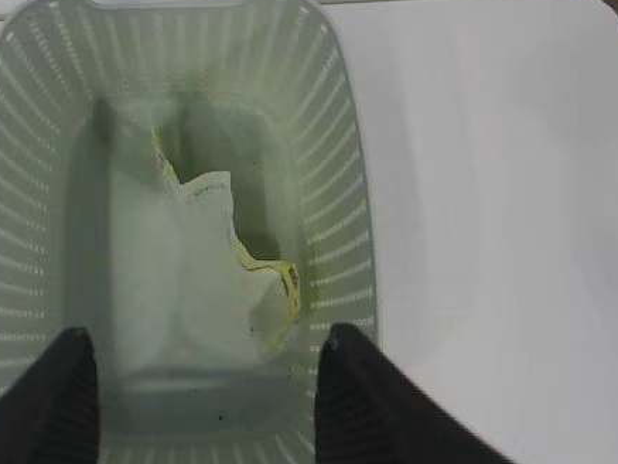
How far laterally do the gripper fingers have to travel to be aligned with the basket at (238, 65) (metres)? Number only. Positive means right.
0.022
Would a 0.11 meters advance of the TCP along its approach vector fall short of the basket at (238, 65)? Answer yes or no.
yes
